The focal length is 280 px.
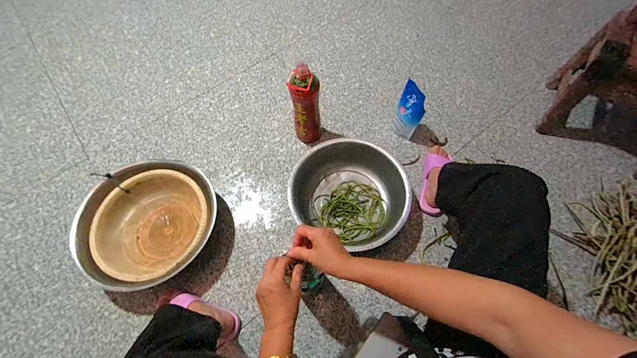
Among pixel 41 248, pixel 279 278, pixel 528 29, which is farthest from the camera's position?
pixel 528 29

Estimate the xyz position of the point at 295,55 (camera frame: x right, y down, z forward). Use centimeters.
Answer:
(-9.6, -51.3, 118.6)

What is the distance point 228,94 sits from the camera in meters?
1.10

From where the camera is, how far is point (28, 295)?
0.80 m

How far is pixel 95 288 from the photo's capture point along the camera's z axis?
802mm

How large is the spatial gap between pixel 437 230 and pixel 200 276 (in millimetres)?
707

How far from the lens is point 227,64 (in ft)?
3.85

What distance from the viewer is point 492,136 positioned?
39.49 inches

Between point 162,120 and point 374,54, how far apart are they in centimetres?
87.6

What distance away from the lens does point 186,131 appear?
1.03 meters

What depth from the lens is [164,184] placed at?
34.50 inches

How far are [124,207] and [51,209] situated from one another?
0.995ft

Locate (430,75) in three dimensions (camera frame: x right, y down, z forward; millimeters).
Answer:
(440, -409, 1118)

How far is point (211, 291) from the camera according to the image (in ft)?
2.61

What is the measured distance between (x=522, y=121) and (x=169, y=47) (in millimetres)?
1445

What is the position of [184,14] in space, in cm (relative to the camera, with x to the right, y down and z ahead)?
(-62.4, -76.6, 132.2)

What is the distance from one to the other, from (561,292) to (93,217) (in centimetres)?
131.4

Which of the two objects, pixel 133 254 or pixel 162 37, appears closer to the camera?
pixel 133 254

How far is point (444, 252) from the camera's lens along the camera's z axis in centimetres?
82.7

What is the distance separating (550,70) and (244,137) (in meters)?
1.22

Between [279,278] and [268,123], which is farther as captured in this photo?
[268,123]

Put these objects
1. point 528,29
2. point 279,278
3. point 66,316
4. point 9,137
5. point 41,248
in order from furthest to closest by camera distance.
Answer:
point 528,29
point 9,137
point 41,248
point 66,316
point 279,278

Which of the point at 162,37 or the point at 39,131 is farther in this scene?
the point at 162,37
